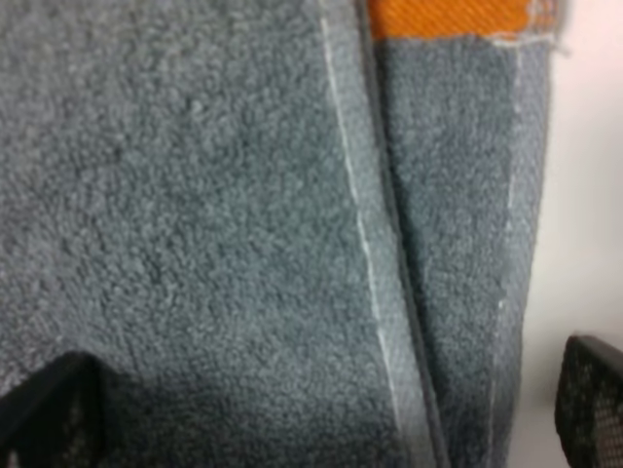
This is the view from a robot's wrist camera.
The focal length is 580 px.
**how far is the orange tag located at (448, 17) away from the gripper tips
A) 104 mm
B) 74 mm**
B)

